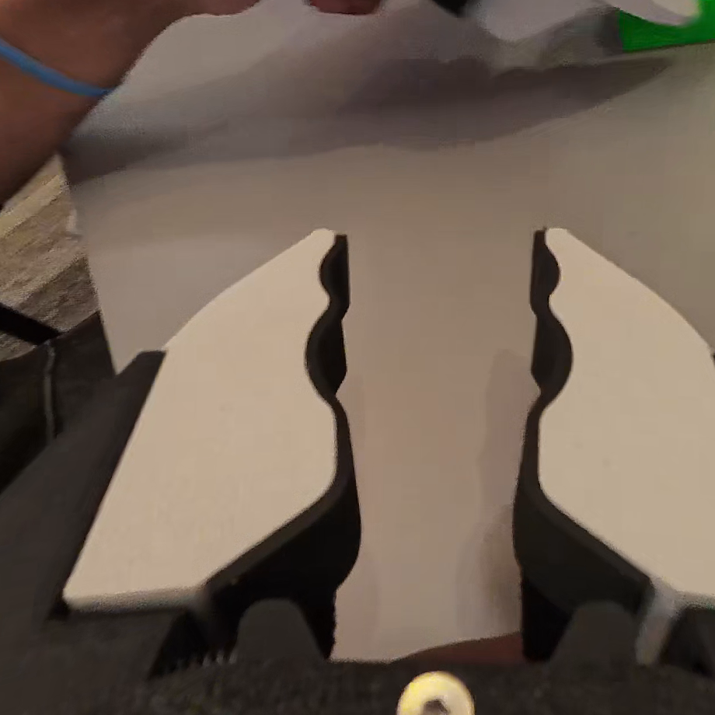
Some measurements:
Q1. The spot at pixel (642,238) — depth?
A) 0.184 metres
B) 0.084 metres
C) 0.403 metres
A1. A

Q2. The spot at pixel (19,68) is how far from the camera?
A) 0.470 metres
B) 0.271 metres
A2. B

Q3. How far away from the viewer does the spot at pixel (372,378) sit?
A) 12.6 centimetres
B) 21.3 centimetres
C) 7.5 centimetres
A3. B

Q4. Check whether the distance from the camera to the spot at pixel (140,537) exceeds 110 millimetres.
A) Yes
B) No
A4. B

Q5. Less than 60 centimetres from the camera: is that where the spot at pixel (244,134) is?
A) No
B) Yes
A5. B

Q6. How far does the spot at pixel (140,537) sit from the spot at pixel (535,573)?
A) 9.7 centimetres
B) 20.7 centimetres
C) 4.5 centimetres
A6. C

